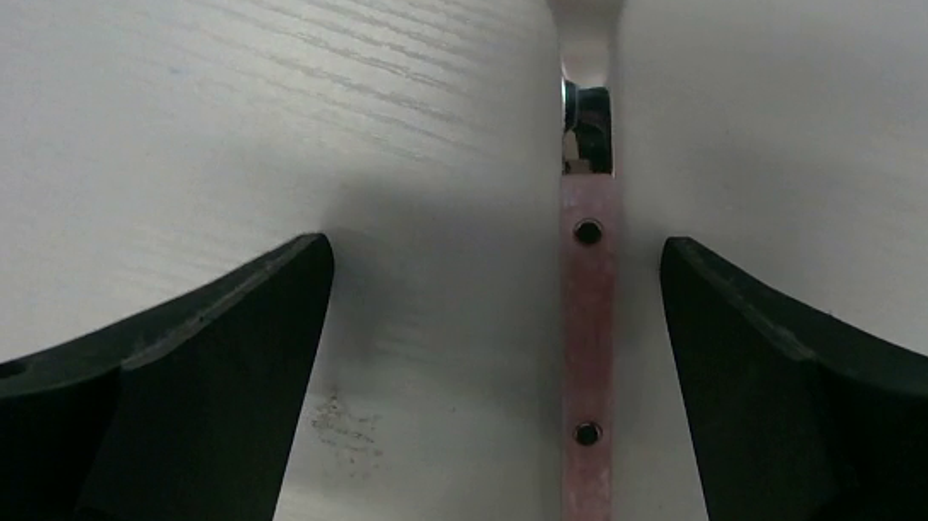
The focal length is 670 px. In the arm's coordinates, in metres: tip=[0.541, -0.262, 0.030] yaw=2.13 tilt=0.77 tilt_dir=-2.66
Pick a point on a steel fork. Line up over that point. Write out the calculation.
Steel fork: pixel (588, 179)
Spot straight below the gripper: (496, 248)
Gap right in the picture: about 0.020 m
Gap up in the picture: about 0.016 m
Picture right, in the arm's axes = (cos(yaw), sin(yaw)) = (cos(2.13), sin(2.13)) = (-0.531, 0.848)
Picture up, in the arm's axes = (-sin(yaw), cos(yaw)) = (-0.848, -0.531)
Move = gap right * picture right + gap up * picture up = 0.020 * (-0.531, 0.848) + 0.016 * (-0.848, -0.531) = (-0.024, 0.008) m
Goal = tip + move = (0.541, -0.262) + (-0.024, 0.008) = (0.517, -0.254) m
Length of the move = sqrt((-0.024)^2 + 0.008^2) = 0.025 m
Lined up to begin with (within 0.02 m)? 0.025 >= 0.02, so no
